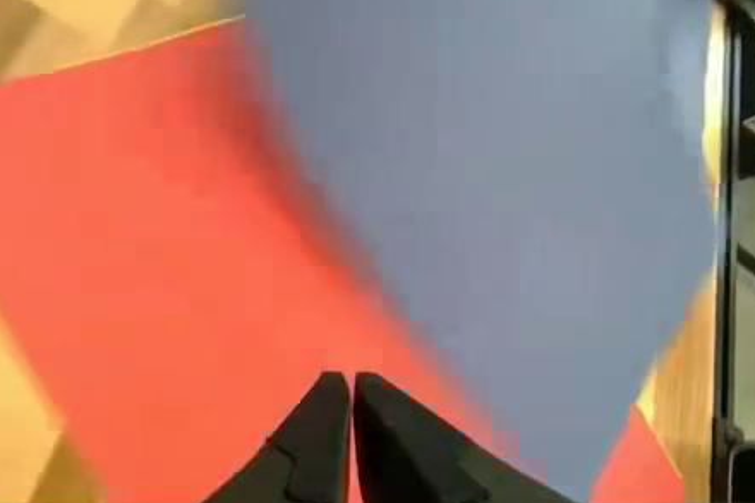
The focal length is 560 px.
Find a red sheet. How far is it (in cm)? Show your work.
Pixel: (103, 172)
Edges: (42, 382), (302, 218)
Span in the image = sqrt((302 - 42)^2 + (382 - 218)^2) = 307 px
Physical span: about 11.4 cm
Depth = focal length * physical span / span in the image = 560 * 11.4 / 307 = 20.8 cm
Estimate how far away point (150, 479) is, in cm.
18.0
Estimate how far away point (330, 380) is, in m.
0.099
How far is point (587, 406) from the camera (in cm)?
27.9
